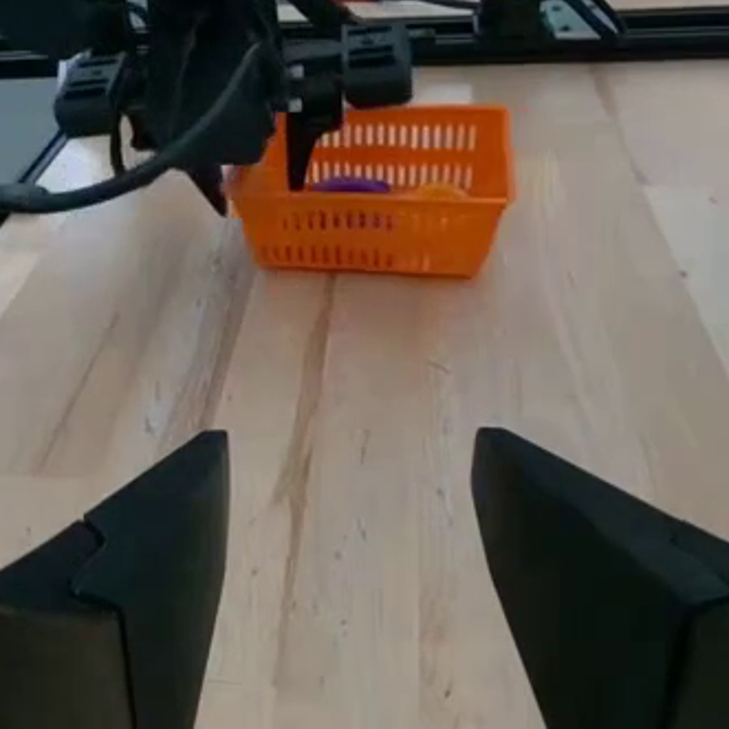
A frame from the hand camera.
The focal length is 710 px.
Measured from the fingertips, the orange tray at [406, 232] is twenty-eight centimetres away.
